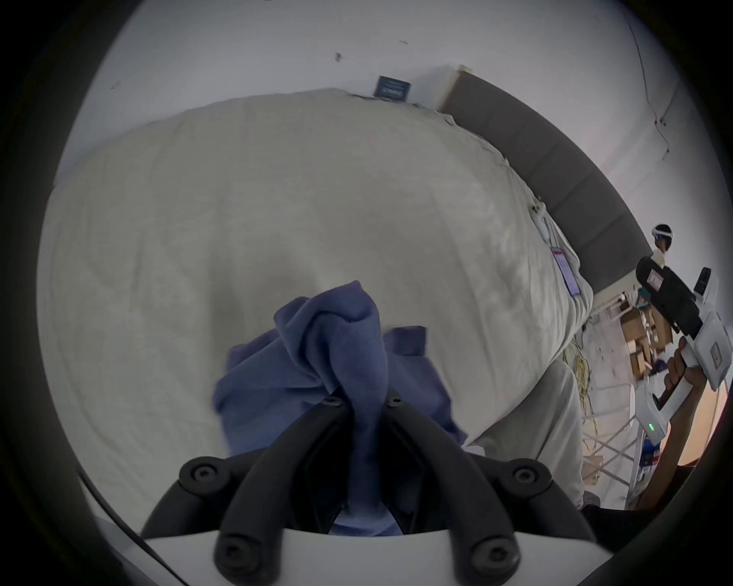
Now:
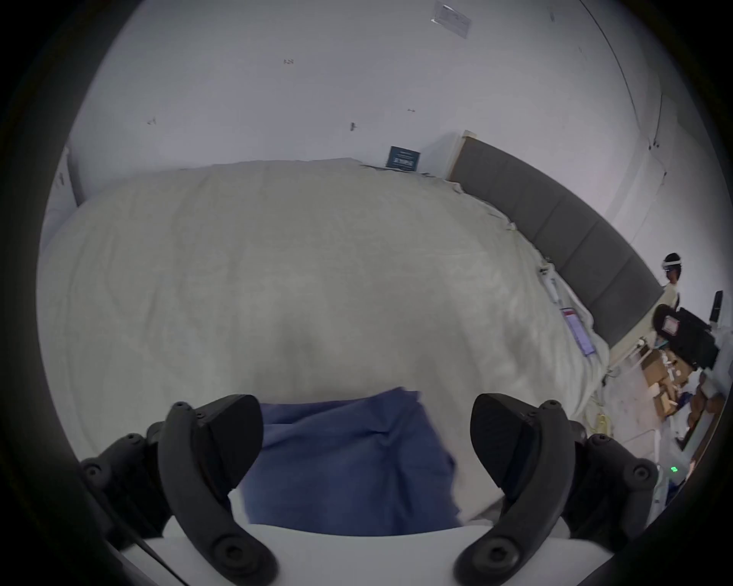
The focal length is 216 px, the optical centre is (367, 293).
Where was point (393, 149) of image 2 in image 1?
[381, 79]
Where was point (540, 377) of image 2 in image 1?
[530, 309]
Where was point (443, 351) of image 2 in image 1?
[440, 277]
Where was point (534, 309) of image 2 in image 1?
[526, 244]
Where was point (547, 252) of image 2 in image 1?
[539, 192]
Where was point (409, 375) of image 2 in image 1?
[410, 301]
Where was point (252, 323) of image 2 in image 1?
[247, 258]
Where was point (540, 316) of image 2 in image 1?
[532, 252]
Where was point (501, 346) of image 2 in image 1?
[495, 276]
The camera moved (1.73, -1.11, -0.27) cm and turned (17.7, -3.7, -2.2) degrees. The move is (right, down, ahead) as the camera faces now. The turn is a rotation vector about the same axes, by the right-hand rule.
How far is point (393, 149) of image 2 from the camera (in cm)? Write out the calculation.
In image 1: (381, 79)
Lens distortion: too large to triangulate
Estimated depth: about 94.9 cm
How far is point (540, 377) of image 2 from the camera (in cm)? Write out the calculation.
In image 1: (530, 309)
Lens distortion: too large to triangulate
Estimated depth: about 31.1 cm
